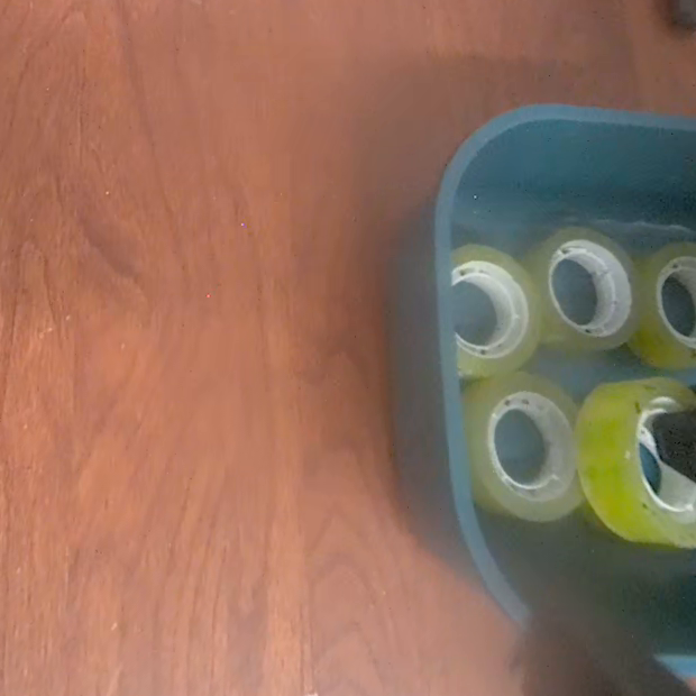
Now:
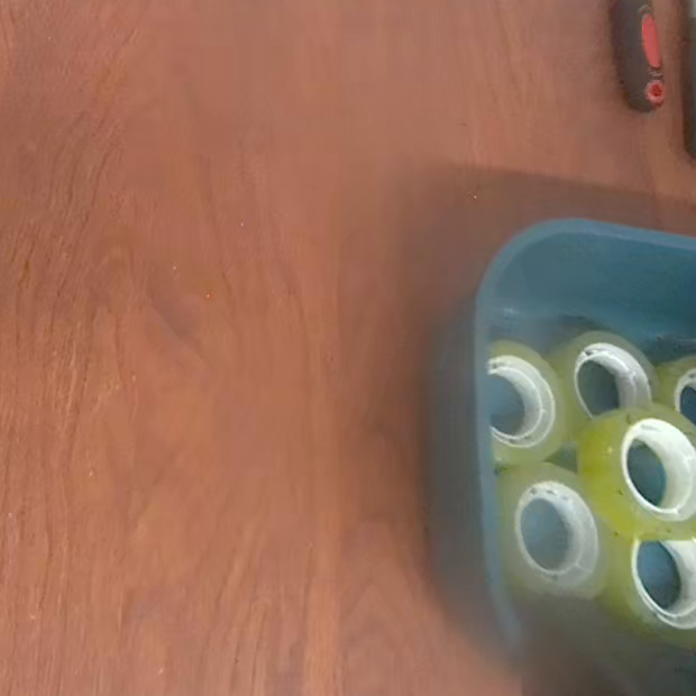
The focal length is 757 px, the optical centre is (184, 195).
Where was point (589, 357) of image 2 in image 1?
[565, 255]
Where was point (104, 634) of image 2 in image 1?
[50, 593]
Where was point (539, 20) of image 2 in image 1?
out of view
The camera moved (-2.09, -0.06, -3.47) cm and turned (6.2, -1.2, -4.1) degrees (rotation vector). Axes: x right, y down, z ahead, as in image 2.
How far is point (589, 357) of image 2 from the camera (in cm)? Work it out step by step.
Same point in image 1: (565, 255)
Lens distortion: small, but non-square pixels can throw off triangulation
Depth by eye ≈ 33.8 cm
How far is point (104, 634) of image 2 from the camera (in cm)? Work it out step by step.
Same point in image 1: (50, 593)
Lens distortion: small, but non-square pixels can throw off triangulation
Depth by eye ≈ 28.0 cm
